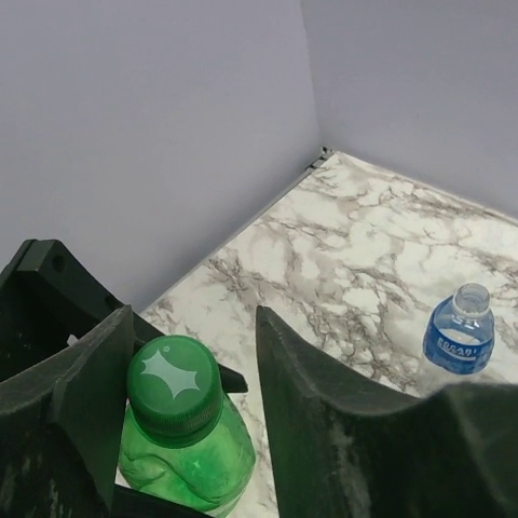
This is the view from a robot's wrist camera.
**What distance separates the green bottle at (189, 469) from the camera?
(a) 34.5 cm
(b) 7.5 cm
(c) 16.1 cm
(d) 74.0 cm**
(c) 16.1 cm

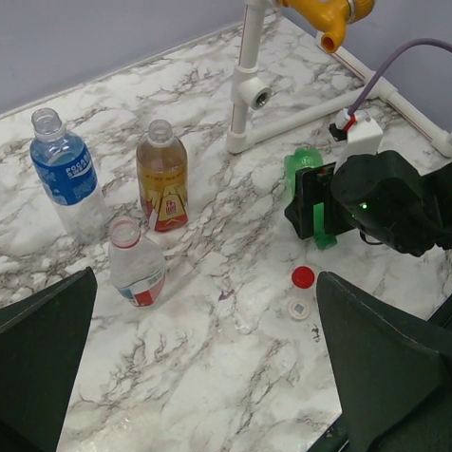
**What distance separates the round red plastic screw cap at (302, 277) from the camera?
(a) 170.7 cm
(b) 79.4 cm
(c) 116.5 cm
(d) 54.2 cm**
(d) 54.2 cm

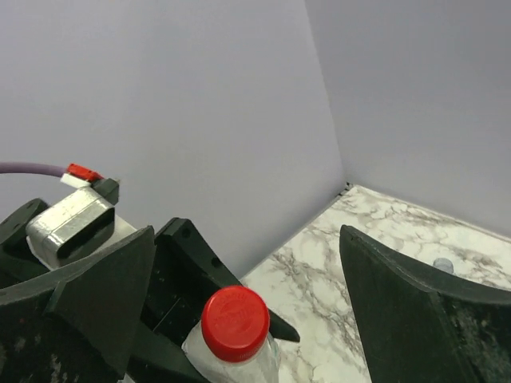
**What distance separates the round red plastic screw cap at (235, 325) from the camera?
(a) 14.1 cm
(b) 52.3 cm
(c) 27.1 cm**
(a) 14.1 cm

